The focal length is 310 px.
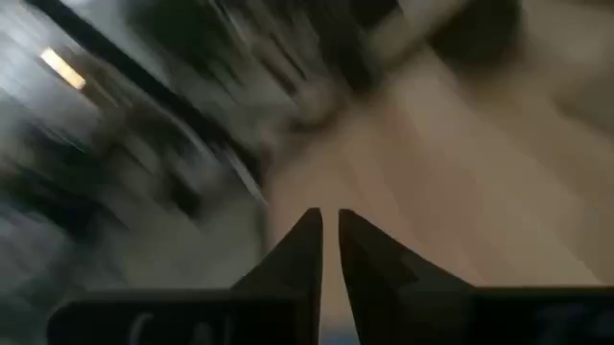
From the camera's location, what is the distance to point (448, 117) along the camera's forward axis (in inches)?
20.26

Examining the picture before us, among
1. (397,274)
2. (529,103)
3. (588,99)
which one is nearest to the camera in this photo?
(397,274)

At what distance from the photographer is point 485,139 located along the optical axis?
45.2 cm

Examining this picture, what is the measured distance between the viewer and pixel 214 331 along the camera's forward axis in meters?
0.037

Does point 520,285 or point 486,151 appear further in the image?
point 486,151

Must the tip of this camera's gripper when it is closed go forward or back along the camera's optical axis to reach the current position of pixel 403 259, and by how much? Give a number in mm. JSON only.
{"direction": "back", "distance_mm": 41}

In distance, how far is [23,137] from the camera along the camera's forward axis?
6.918 ft

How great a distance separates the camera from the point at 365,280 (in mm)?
78

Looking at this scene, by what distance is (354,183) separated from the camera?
0.571 meters

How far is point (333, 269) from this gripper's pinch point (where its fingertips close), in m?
0.417

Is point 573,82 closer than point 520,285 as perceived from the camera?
No

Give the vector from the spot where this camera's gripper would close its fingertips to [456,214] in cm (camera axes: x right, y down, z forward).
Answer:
(19.4, 3.7, 31.7)

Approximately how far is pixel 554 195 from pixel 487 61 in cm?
26.6

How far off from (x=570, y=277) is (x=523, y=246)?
50mm

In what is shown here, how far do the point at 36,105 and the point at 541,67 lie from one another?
2.823 meters

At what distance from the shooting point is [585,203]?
1.116ft

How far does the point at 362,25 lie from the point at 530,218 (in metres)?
0.519

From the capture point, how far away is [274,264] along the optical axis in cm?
6.6

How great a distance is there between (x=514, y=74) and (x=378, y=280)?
0.538 metres

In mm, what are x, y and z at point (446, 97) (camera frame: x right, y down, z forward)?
(241, -133, 537)

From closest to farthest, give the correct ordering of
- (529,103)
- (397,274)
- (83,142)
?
(397,274)
(529,103)
(83,142)

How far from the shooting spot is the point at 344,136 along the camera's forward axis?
2.157 feet

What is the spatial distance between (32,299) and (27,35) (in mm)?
1935

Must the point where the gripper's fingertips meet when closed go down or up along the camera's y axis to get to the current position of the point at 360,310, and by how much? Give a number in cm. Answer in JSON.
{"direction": "down", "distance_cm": 1.9}

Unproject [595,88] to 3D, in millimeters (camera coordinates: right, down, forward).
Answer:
(364, -108, 391)

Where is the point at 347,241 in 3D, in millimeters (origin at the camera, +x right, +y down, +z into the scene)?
(12, 20, 94)

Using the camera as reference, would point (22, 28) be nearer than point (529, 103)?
No
